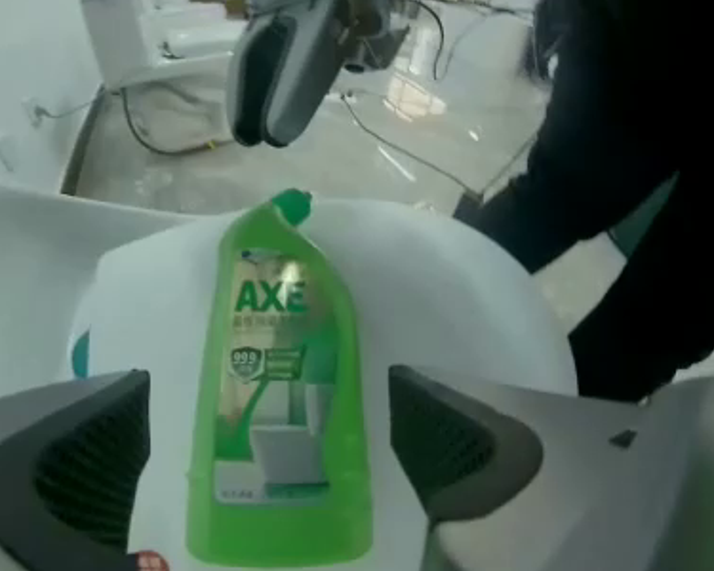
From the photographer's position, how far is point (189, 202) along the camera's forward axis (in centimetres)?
116.6

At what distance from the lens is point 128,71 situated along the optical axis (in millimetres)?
758

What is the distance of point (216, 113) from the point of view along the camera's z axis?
1433 millimetres

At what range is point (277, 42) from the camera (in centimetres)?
14.6

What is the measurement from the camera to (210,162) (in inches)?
51.29

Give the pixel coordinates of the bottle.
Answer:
(277, 394)

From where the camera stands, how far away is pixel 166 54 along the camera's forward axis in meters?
0.889

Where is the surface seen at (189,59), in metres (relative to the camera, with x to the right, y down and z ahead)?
(-0.733, -1.054, 0.914)

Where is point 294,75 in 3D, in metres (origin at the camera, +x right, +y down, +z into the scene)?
(-0.029, -0.114, 0.127)

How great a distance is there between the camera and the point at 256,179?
4.381ft

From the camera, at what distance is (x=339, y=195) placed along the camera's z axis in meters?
1.438
